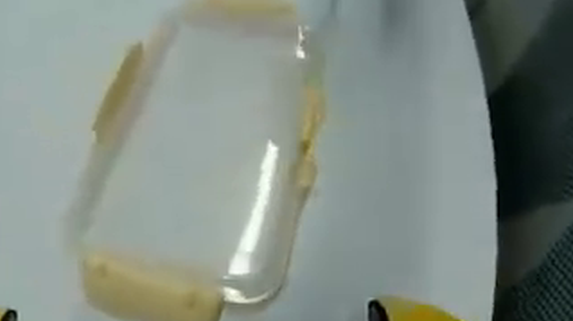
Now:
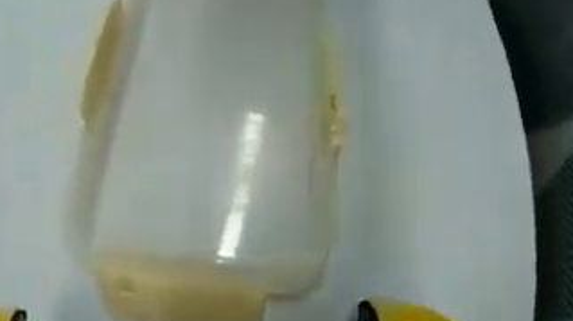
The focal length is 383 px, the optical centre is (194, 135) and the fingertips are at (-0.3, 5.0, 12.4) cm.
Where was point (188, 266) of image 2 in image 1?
[162, 268]
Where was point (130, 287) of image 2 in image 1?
[105, 274]
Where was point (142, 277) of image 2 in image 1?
[119, 268]
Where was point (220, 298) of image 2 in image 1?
[184, 299]
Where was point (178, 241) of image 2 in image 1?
[159, 248]
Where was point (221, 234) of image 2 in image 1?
[197, 247]
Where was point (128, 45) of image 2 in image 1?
[145, 79]
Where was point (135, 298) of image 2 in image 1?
[109, 286]
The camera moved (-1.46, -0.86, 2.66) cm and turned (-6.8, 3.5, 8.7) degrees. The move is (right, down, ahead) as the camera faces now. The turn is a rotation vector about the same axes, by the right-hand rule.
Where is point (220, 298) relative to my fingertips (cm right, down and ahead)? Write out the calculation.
Match in image 1: (184, 299)
Lens distortion: small
Without the rotation = (184, 299) rotated by (6.8, -3.5, -8.7) degrees = (182, 249)
Disparity in y = 249 − 298 = -49 px
Pixels from centre = 249 − 135 = 114 px
Depth = (focal length × move down − pixels from centre × move ahead) / disparity = (383 × (-0.86) − 114 × 2.66) / (-49) = (-329.38 − 303.24) / (-49) = -632.62 / (-49) = 12.9 cm
Right of the camera ≈ 0.9 cm
Down from the camera ≈ 5.9 cm
Offset = (right, down, depth) − fingertips = (0.9, 5.9, 12.9) − (-0.3, 5.0, 12.4) = (1.2, 0.9, 0.5) cm
Would the fingertips close on that exact spot? yes
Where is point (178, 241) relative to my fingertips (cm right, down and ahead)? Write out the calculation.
Match in image 1: (159, 248)
Lens distortion: small
Without the rotation = (159, 248) rotated by (6.8, -3.5, -8.7) degrees = (150, 206)
Disparity in y = 206 − 241 = -35 px
Pixels from centre = 206 − 135 = 71 px
Depth = (focal length × move down − pixels from centre × move ahead) / disparity = (383 × (-0.86) − 71 × 2.66) / (-35) = (-329.38 − 188.86) / (-35) = -518.24 / (-35) = 14.8 cm
Right of the camera = (x − centre x) × depth / focal length = (178 − 194) × 14.8 / 383 = -0.6 cm
Down from the camera = (y − centre y) × depth / focal length = (241 − 135) × 14.8 / 383 = 4.1 cm
Offset = (right, down, depth) − fingertips = (-0.6, 4.1, 14.8) − (-0.3, 5.0, 12.4) = (-0.3, -0.9, 2.4) cm
Would the fingertips close on that exact spot? no
